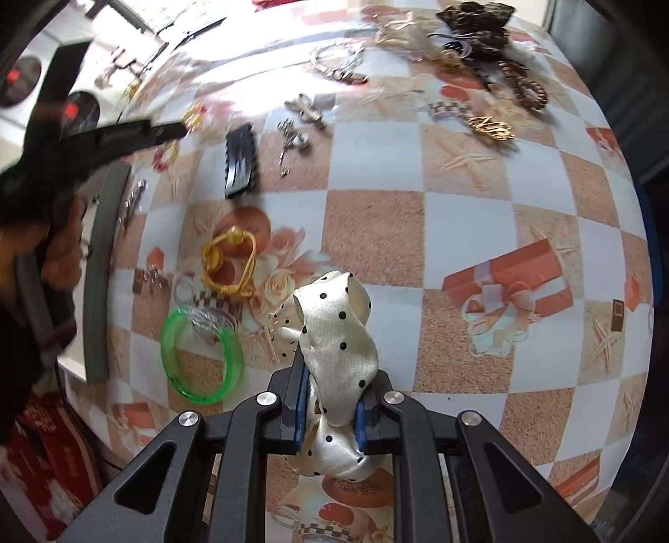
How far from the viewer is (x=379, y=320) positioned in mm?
152

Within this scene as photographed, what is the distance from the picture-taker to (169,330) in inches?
7.09

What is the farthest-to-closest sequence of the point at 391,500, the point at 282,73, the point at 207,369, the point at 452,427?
1. the point at 282,73
2. the point at 207,369
3. the point at 391,500
4. the point at 452,427

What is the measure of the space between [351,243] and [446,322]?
0.077 metres

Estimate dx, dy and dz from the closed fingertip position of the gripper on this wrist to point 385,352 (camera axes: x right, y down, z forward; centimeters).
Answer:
(3.4, 0.4, 2.0)

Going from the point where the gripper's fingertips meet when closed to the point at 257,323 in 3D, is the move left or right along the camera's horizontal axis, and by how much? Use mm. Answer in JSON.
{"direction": "left", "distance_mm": 49}

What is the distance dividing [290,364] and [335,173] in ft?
0.428

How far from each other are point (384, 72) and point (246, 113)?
138 mm

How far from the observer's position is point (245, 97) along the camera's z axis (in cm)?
20.9

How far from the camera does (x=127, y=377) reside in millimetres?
204

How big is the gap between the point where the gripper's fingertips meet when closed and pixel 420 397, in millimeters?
65

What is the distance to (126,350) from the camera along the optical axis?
0.207m

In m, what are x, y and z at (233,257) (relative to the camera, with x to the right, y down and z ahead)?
(-0.071, -0.021, 0.183)

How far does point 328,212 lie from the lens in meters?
0.169

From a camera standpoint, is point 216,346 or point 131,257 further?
point 131,257

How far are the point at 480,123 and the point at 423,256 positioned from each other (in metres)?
0.126

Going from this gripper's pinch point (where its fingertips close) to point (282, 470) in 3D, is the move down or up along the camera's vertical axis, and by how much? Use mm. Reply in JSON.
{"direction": "down", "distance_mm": 100}

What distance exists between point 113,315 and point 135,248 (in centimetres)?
8.4

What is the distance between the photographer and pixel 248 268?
166 millimetres

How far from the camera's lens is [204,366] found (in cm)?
17.8

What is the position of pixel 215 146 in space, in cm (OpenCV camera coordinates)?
(-10.9, -13.4, 20.6)

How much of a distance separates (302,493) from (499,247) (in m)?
0.222

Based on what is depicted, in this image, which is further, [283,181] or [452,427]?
[283,181]

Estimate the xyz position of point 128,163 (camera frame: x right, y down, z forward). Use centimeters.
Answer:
(-27.6, -16.9, 24.5)

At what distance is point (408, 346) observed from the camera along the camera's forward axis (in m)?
0.146

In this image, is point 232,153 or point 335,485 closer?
point 335,485

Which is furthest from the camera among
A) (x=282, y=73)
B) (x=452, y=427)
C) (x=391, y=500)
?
(x=282, y=73)
